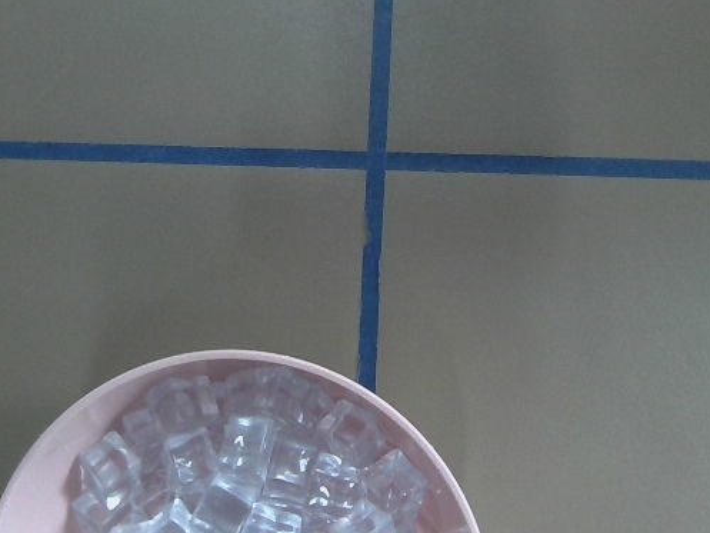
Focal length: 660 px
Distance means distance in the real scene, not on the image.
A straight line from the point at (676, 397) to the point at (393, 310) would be 15.4 cm long.
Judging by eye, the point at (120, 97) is 36.4 cm from the camera.
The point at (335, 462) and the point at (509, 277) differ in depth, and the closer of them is the point at (335, 462).
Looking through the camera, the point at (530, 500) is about 35.1 cm away.
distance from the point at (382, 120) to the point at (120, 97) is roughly 14.6 cm
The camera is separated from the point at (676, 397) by 35.1 cm.
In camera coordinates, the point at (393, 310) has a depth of 35.6 cm.
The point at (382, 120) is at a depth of 35.9 cm.
